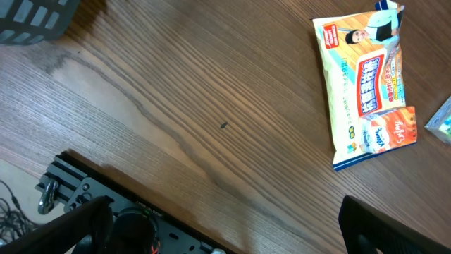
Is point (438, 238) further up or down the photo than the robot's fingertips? Down
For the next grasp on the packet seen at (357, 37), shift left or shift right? Right
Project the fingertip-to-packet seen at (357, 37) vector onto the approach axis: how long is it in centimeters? 23.7 cm
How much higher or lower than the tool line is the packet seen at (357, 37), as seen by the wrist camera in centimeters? 4.8 cm up
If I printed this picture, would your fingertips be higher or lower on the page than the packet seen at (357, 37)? Lower
